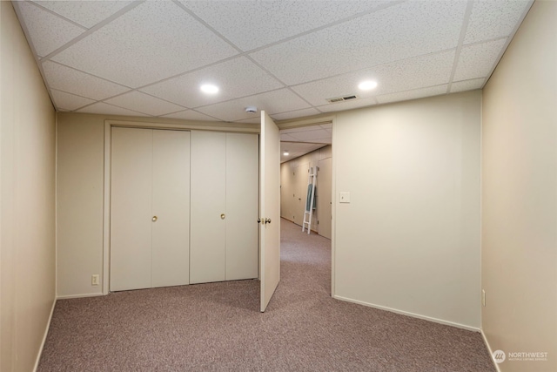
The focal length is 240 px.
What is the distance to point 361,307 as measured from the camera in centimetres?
253

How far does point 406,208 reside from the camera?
2.37 metres

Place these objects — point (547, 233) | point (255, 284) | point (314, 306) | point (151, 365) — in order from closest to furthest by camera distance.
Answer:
point (547, 233)
point (151, 365)
point (314, 306)
point (255, 284)

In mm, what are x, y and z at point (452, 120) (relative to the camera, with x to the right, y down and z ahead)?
(1600, -599, 2170)

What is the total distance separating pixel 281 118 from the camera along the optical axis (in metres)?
3.02

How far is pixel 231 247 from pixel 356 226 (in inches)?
67.3

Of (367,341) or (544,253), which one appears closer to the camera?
(544,253)

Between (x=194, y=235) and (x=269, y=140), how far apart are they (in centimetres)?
164

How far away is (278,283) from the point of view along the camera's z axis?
10.2 ft

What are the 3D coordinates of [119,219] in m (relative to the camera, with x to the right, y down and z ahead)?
(-1.95, 0.42, 2.91)

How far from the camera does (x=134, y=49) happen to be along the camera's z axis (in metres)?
1.47

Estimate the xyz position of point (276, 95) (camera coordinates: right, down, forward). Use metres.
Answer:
(-0.02, -0.86, 2.24)

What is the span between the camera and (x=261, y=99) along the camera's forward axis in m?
2.35

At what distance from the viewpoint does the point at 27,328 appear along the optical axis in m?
1.49

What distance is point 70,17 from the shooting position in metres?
1.20

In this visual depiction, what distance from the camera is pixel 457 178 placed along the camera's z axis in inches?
84.7

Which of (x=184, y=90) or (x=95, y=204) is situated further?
(x=95, y=204)

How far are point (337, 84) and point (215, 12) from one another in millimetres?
1153

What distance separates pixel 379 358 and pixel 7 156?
8.54 feet

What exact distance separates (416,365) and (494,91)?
2.08 metres

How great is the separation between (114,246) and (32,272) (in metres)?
1.28

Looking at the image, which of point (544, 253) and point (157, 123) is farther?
point (157, 123)

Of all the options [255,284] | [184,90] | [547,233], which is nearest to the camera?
[547,233]
